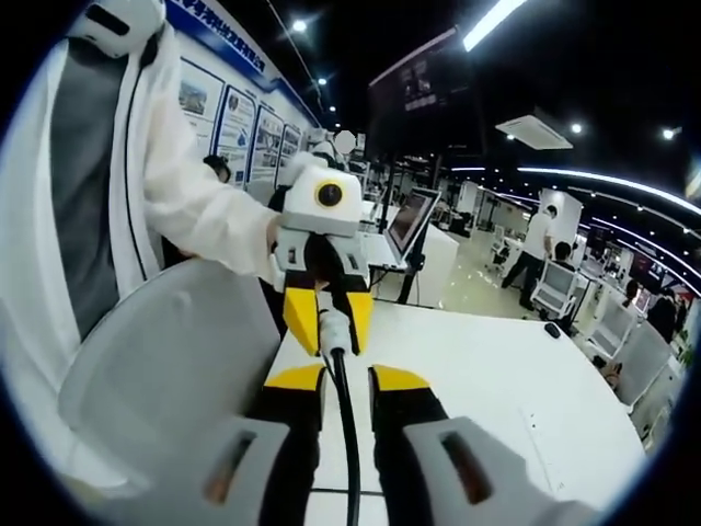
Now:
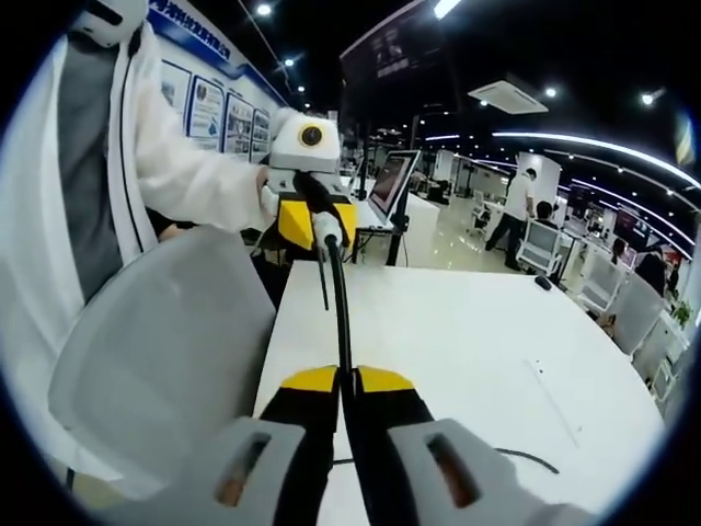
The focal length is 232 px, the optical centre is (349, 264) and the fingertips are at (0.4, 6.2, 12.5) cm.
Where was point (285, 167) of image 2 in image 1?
[298, 227]
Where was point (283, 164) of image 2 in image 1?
[296, 224]
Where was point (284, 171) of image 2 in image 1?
[296, 232]
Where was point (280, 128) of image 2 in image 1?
[296, 180]
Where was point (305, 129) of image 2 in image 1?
[322, 187]
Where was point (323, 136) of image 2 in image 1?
[343, 195]
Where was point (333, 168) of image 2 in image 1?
[352, 229]
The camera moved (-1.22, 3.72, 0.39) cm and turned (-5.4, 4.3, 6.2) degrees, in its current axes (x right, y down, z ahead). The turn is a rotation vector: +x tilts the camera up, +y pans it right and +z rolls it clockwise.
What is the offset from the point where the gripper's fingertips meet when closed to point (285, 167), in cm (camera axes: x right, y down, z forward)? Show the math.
Same point in image 1: (298, 227)
Lens distortion: too large to triangulate
Depth by eye ≈ 23.7 cm
Right of the camera ≈ -7.2 cm
Down from the camera ≈ -10.9 cm
Offset = (right, down, depth) − fingertips = (-7.2, -10.9, 23.7) − (0.4, 6.2, 12.5) = (-7.6, -17.1, 11.2) cm
Is that point where the fingertips would close? no
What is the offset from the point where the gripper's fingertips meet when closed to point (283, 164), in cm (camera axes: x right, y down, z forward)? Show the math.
Same point in image 1: (296, 224)
Lens distortion: too large to triangulate
Depth by eye ≈ 23.4 cm
Right of the camera ≈ -7.4 cm
Down from the camera ≈ -11.1 cm
Offset = (right, down, depth) − fingertips = (-7.4, -11.1, 23.4) − (0.4, 6.2, 12.5) = (-7.8, -17.3, 10.9) cm
Is that point where the fingertips would close? no
